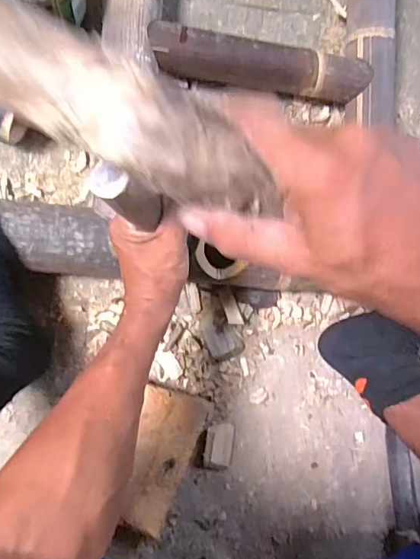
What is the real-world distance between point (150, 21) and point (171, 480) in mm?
552

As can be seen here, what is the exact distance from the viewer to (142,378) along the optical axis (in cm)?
39.0

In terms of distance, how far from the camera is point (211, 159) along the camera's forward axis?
0.231m

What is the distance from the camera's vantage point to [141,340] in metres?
0.398

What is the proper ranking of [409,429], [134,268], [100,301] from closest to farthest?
[134,268] < [409,429] < [100,301]

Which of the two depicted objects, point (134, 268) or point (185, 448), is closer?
point (134, 268)

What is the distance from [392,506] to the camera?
0.656m

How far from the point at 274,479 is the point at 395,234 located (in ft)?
1.696

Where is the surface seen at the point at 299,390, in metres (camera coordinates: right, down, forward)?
(0.126, 0.156, 0.653)

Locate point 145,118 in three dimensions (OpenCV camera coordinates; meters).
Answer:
(-0.032, -0.079, 0.224)

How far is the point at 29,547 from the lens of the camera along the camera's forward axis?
28.4 cm

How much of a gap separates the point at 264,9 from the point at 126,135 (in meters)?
0.552

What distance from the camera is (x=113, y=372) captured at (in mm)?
375

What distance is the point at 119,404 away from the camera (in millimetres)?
362

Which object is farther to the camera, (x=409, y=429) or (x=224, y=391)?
(x=224, y=391)

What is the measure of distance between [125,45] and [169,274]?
0.988 feet

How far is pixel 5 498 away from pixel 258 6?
2.216 feet

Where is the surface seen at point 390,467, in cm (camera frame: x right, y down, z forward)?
(25.8, 26.8, 66.3)

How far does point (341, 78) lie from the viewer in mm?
604

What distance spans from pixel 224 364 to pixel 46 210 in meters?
0.299

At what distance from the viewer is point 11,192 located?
57.3 centimetres

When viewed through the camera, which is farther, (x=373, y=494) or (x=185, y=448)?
(x=373, y=494)

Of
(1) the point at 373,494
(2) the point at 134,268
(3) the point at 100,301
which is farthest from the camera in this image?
(1) the point at 373,494
